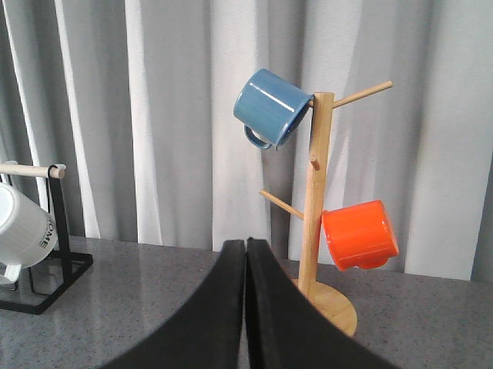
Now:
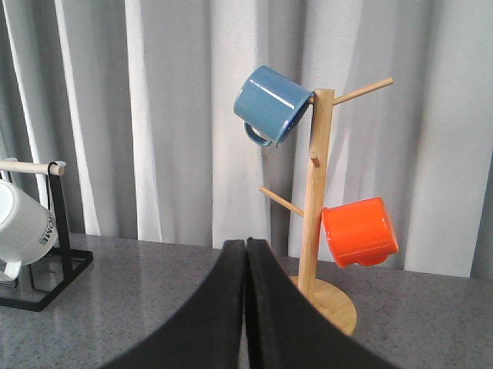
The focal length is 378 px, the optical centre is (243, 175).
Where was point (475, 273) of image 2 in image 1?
[476, 276]
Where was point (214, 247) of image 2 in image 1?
[214, 249]
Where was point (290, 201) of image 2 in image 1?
[290, 203]
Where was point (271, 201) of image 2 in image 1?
[271, 203]
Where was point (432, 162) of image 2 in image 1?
[432, 165]
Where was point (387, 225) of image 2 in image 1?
[387, 228]
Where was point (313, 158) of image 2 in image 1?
[312, 161]
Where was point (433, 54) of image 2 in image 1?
[433, 57]
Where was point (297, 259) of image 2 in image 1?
[297, 262]
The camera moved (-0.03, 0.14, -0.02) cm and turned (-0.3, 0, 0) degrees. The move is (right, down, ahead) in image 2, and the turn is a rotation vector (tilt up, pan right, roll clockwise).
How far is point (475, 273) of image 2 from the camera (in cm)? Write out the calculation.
In image 1: (476, 276)
Lens distortion: small
Without the rotation = (476, 276) rotated by (0.3, 0, 0) degrees = (476, 274)
Disparity in x = 476 − 475 = 1 px, too small to triangulate
Depth ≈ 58.9 cm
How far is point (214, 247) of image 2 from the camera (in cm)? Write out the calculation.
In image 1: (214, 249)
Lens distortion: small
Without the rotation = (214, 249) rotated by (0.3, 0, 0) degrees = (214, 247)
Disparity in x = 214 − 214 = 0 px, too small to triangulate
Depth ≈ 66.8 cm
